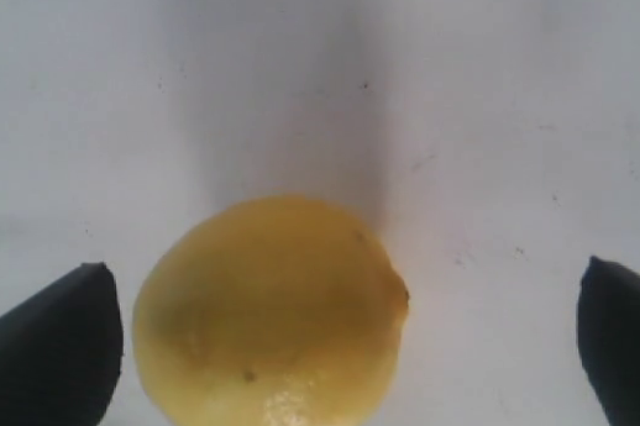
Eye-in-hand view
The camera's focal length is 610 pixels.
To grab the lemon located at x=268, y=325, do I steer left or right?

Confirmed: left.

